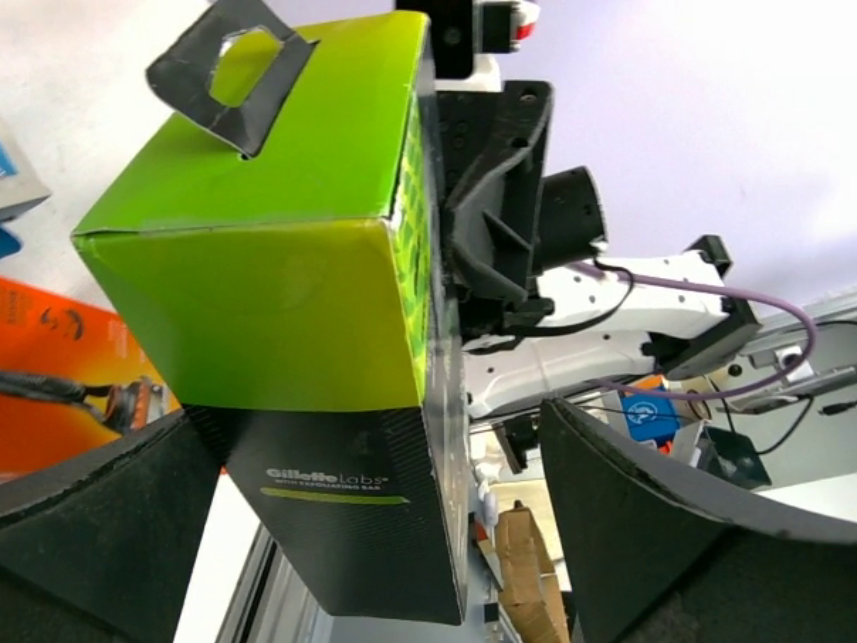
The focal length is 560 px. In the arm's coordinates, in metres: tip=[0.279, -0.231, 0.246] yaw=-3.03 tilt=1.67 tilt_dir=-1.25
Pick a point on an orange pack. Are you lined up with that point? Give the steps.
Orange pack: at (56, 378)
Going straight down, the gripper lands: left of the picture
Error right in the picture ≈ 0.000 m
Error up in the picture ≈ 0.108 m
Picture right, in the arm's axes = (cos(yaw), sin(yaw)) = (cos(-3.03), sin(-3.03)) = (-0.994, -0.111)
Picture up, in the arm's axes = (-sin(yaw), cos(yaw)) = (0.111, -0.994)
Move = error right * picture right + error up * picture up = 0.000 * (-0.994, -0.111) + 0.108 * (0.111, -0.994) = (0.012, -0.107) m
Goal = tip + move = (0.279, -0.231) + (0.012, -0.107) = (0.291, -0.338) m
Length of the move = sqrt(0.012^2 + (-0.107)^2) = 0.108 m
Lined up (within 0.02 m)? 0.108 >= 0.02, so no
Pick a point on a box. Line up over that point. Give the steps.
Box: at (275, 278)
Going straight down, the gripper lands: left of the picture
Error right in the picture ≈ -0.059 m, after correcting for the viewing angle (in raw pixels, the point is right of the landing spot)
Error up in the picture ≈ -0.033 m
Picture right, in the arm's axes = (cos(yaw), sin(yaw)) = (cos(-3.03), sin(-3.03)) = (-0.994, -0.111)
Picture up, in the arm's axes = (-sin(yaw), cos(yaw)) = (0.111, -0.994)
Move = error right * picture right + error up * picture up = -0.059 * (-0.994, -0.111) + (-0.033) * (0.111, -0.994) = (0.055, 0.039) m
Goal = tip + move = (0.279, -0.231) + (0.055, 0.039) = (0.334, -0.192) m
Length of the move = sqrt(0.055^2 + 0.039^2) = 0.067 m
Already lined up (within 0.02 m)? 0.067 >= 0.02, so no
